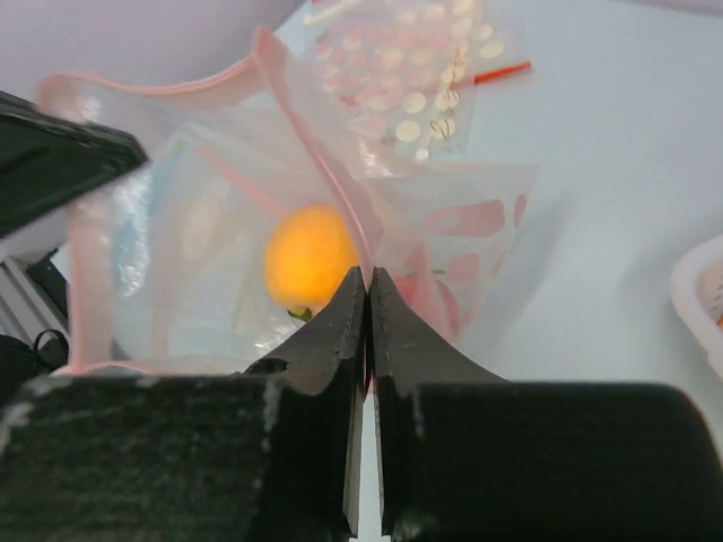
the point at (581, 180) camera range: 47.8 centimetres
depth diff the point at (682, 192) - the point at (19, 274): -17.5 centimetres
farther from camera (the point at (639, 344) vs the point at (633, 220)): The point at (633, 220)
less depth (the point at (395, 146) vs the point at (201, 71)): The point at (395, 146)
